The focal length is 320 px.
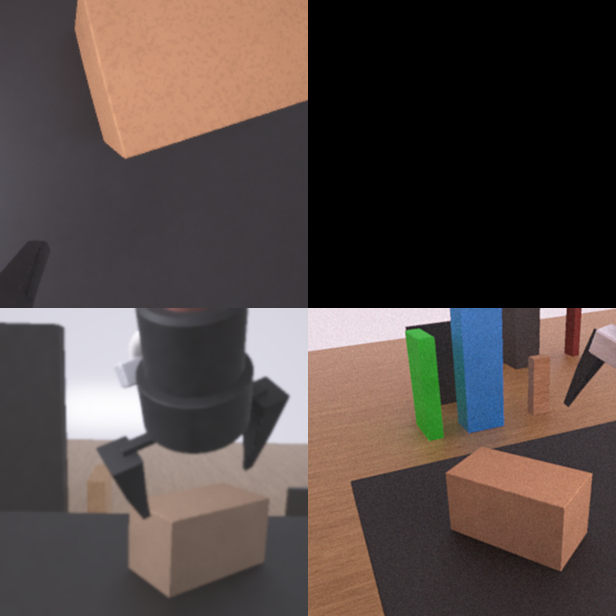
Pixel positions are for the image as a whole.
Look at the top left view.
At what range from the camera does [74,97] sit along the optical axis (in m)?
0.208

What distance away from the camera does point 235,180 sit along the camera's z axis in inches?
9.74

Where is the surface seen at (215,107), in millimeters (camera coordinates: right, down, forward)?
(28, -21, 144)

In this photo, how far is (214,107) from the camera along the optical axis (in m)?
0.144

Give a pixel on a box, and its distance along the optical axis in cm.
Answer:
(207, 47), 14.0 cm

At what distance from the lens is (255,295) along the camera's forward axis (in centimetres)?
26.9

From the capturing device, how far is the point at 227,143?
242 mm

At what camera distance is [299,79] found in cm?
15.5

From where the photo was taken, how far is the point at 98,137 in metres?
0.216

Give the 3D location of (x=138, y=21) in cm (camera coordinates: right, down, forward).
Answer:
(-0.7, -5.7, 13.0)

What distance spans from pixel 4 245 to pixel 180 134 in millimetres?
154

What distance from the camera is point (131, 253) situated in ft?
0.763
